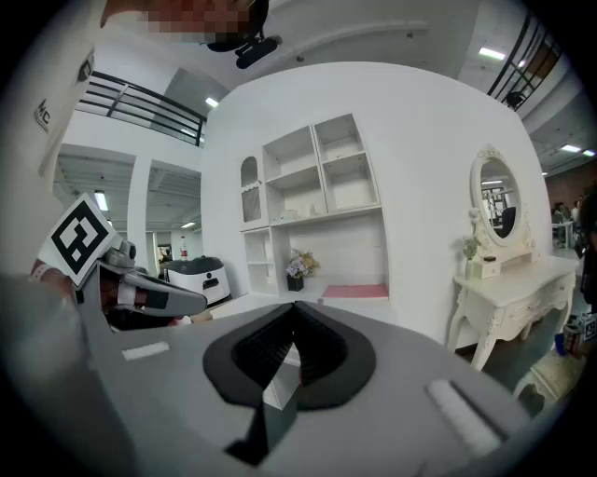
### How far away from the viewer does the spot at pixel (388,164) sit?
80.6 cm

### What's the camera depth reading for the spot at pixel (270,226)?
97.3 cm

### I need to know if the spot at pixel (300,232) is closer than 180 cm to the camera. Answer yes or no.
yes

### Guess how far the spot at pixel (411,238) is from the lens.
77.3 cm

### what is distance of the spot at pixel (426,251) to the camera
72.9 cm

